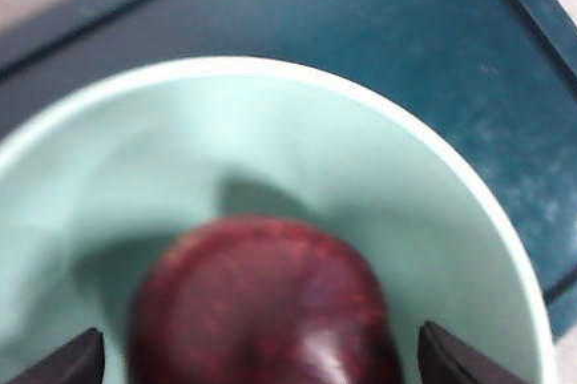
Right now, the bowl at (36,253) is 5.7 centimeters from the gripper tips.
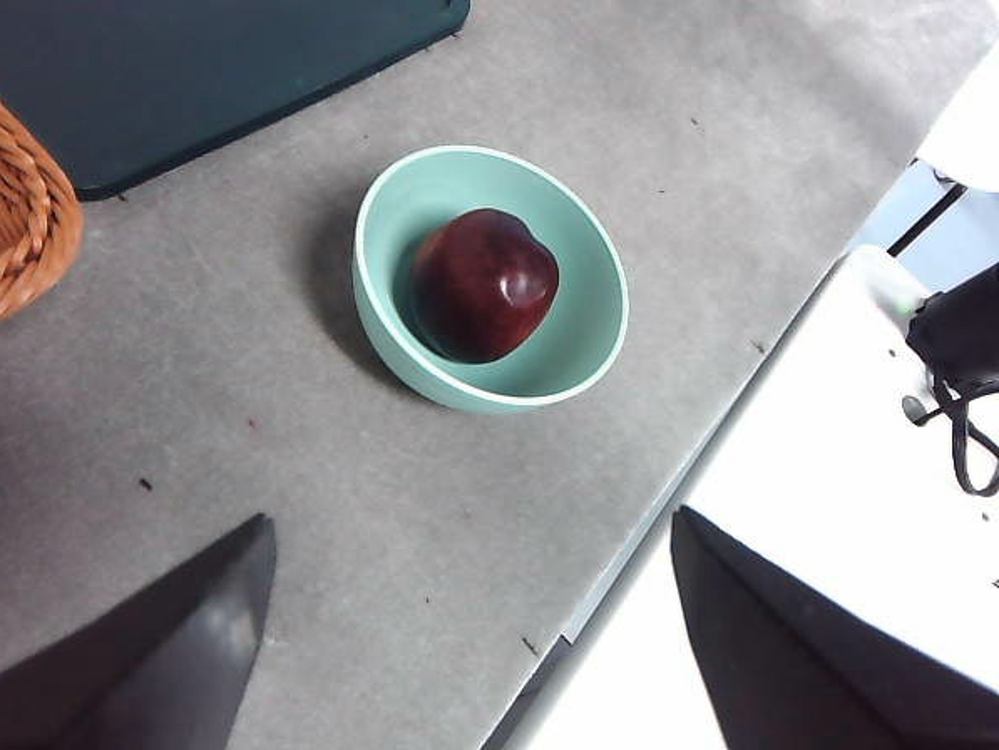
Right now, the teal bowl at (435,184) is 24.8 centimeters from the gripper tips.
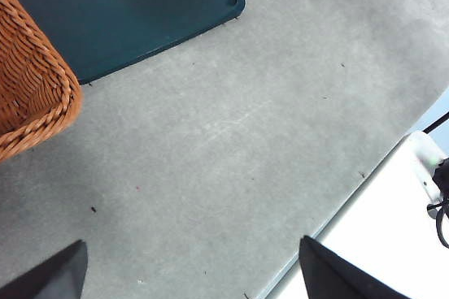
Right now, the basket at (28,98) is 23.8 centimeters from the gripper tips.
